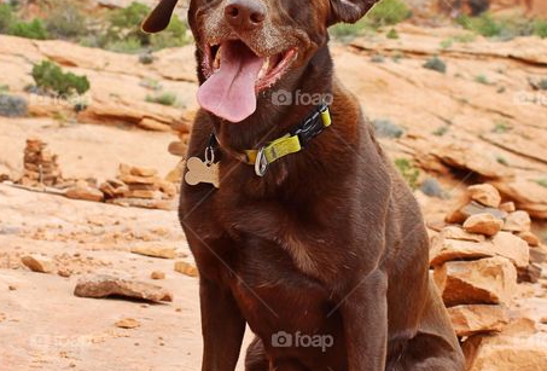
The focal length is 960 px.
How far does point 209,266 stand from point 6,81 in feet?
72.4

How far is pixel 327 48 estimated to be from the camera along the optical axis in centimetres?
355

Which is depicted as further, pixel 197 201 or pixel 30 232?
pixel 30 232

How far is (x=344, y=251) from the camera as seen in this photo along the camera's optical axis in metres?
3.22

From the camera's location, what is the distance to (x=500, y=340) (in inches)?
231

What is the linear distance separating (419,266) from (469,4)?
51.0 m

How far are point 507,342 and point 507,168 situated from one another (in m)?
18.4

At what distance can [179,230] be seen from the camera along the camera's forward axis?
12.5 meters

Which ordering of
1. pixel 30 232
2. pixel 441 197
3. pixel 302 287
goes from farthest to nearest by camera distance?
pixel 441 197 > pixel 30 232 > pixel 302 287

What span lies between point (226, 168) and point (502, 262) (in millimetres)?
3176

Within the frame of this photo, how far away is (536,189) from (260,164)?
65.6 feet

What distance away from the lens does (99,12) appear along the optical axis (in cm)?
5477

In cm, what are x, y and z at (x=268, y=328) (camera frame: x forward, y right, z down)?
(343, -2, 50)

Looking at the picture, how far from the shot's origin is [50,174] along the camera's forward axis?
16617mm

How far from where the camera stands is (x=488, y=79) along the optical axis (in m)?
28.5

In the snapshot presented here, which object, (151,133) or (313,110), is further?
(151,133)

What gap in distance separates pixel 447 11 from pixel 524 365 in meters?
48.7

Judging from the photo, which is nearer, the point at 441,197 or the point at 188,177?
the point at 188,177

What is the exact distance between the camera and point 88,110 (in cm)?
2260

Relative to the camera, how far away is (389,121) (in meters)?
24.1

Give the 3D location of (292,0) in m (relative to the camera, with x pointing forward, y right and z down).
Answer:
(3.23, 0.07, -0.62)

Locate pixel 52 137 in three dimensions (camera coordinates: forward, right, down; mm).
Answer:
(20486, -4704, -1033)

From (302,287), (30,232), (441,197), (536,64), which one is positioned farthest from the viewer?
(536,64)
